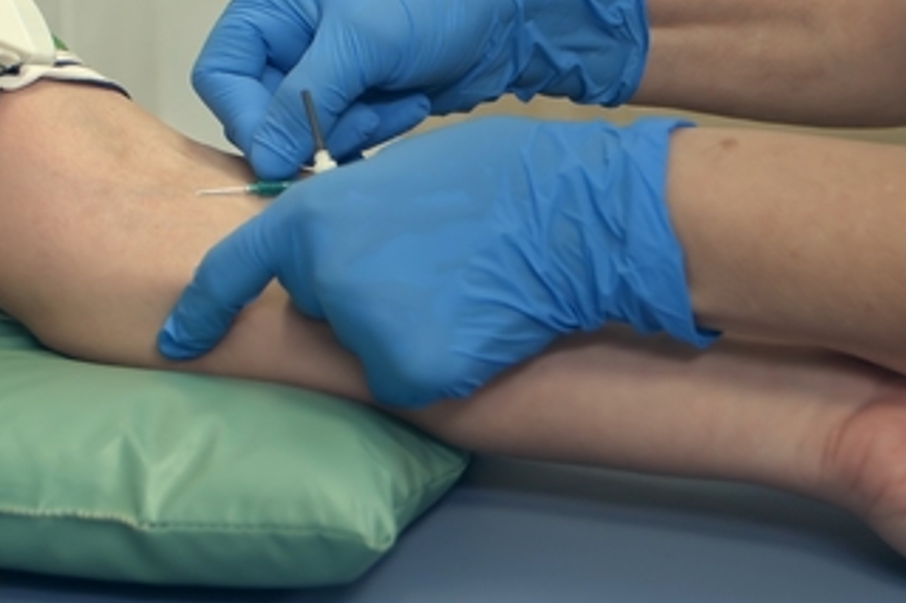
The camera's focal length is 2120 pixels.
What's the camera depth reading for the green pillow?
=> Approximately 69.8 cm.
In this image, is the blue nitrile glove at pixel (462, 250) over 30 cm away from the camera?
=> Yes.
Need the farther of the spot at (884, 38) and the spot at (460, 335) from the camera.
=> The spot at (884, 38).
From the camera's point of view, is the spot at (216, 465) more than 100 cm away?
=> No.
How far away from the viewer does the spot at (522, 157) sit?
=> Approximately 76.7 cm.
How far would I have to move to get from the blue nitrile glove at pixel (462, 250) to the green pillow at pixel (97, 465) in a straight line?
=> Approximately 15.2 cm.
